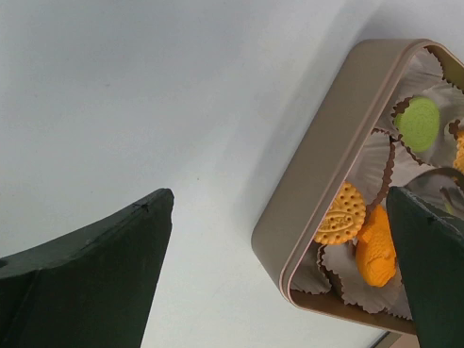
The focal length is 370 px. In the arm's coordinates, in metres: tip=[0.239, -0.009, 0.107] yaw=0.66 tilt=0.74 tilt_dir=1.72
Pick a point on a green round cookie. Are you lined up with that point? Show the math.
Green round cookie: pixel (417, 124)
Where the gripper would land if it went straight down: (218, 145)
Gap right in the image ≈ 0.154 m
Gap up in the image ≈ 0.002 m
Image right, in the arm's axes = (cos(yaw), sin(yaw)) = (cos(0.66), sin(0.66)) = (0.790, 0.613)
Image up, in the arm's axes = (-sin(yaw), cos(yaw)) = (-0.613, 0.790)
Move = gap right × image right + gap up × image up = 0.154 × (0.790, 0.613) + 0.002 × (-0.613, 0.790) = (0.120, 0.096) m
New position = tip + move = (0.239, -0.009) + (0.120, 0.096) = (0.359, 0.087) m
Distance to move = √(0.120² + 0.096²) = 0.154 m
Lined up (within 0.02 m)? 0.154 ≥ 0.02, so no
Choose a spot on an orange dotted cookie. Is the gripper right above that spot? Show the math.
Orange dotted cookie: pixel (343, 219)
Where the gripper would land if it went straight down: (218, 145)
Gap right in the image ≈ 0.078 m
Gap up in the image ≈ -0.055 m
Image right, in the arm's axes = (cos(yaw), sin(yaw)) = (cos(0.66), sin(0.66)) = (0.790, 0.613)
Image up, in the arm's axes = (-sin(yaw), cos(yaw)) = (-0.613, 0.790)
Move = gap right × image right + gap up × image up = 0.078 × (0.790, 0.613) + (-0.055) × (-0.613, 0.790) = (0.095, 0.004) m
New position = tip + move = (0.239, -0.009) + (0.095, 0.004) = (0.334, -0.005) m
Distance to move = √(0.095² + 0.004²) = 0.095 m
Lined up (within 0.02 m)? 0.095 ≥ 0.02, so no
